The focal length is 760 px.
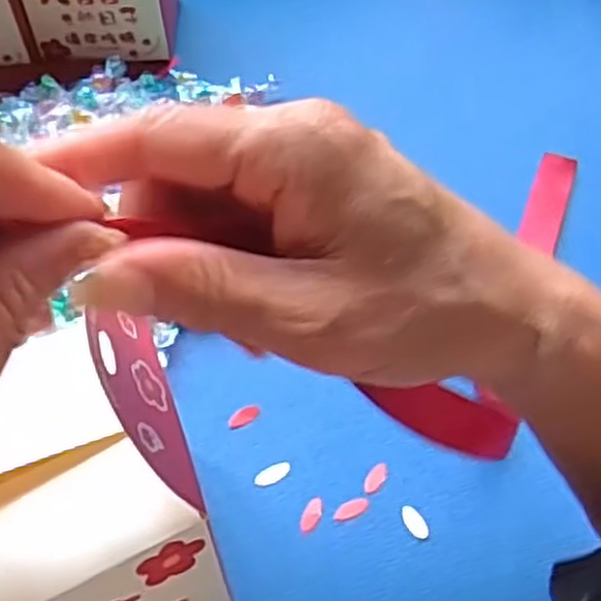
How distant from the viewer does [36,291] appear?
0.163 m

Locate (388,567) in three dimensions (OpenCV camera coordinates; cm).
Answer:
(3.3, 9.7, 28.3)

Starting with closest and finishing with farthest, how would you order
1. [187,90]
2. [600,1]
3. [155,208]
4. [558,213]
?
[155,208] → [558,213] → [187,90] → [600,1]

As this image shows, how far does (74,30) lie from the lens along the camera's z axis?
0.463 meters

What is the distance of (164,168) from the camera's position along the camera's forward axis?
0.177 m

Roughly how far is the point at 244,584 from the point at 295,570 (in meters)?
0.019

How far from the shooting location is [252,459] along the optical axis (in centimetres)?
31.4

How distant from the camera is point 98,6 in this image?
1.475 ft

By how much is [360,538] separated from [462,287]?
14.8cm

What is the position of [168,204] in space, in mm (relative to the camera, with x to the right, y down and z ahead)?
(-34, -25, 198)

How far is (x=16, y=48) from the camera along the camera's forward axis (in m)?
0.459

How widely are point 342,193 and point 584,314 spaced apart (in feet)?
0.230

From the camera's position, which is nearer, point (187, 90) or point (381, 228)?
point (381, 228)

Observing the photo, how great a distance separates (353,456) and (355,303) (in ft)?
0.499

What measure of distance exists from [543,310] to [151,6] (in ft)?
1.170

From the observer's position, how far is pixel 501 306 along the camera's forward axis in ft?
0.589

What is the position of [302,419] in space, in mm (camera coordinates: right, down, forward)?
(1, 49, 324)

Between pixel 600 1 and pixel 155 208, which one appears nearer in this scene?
pixel 155 208

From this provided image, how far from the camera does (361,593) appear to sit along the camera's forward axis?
27.8 centimetres

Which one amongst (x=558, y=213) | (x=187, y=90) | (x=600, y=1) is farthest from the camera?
(x=600, y=1)

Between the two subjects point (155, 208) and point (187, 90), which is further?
point (187, 90)

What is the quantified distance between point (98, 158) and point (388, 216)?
0.069m

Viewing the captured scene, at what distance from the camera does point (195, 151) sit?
0.173 m
